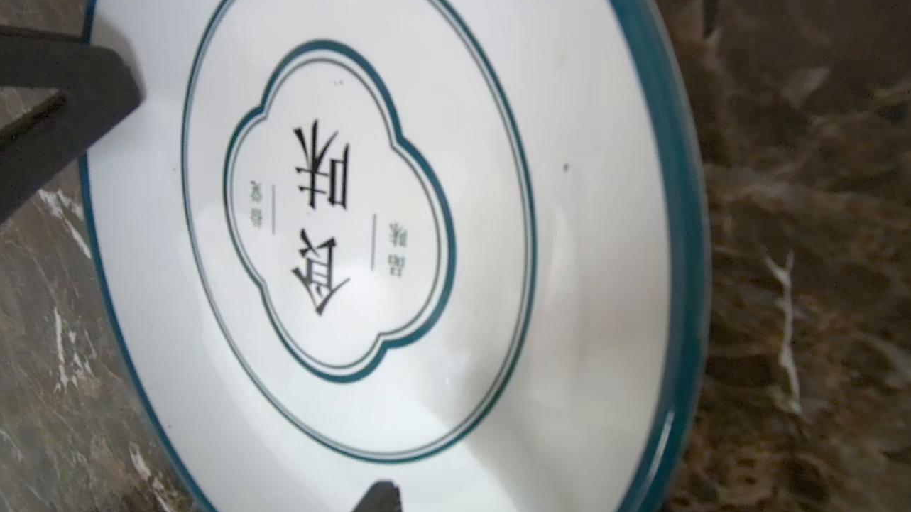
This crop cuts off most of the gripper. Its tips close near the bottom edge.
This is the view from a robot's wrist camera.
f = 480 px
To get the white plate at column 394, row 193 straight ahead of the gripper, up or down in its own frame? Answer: up
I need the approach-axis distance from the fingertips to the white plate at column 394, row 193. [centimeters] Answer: 3.9
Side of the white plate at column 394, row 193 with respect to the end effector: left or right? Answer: left
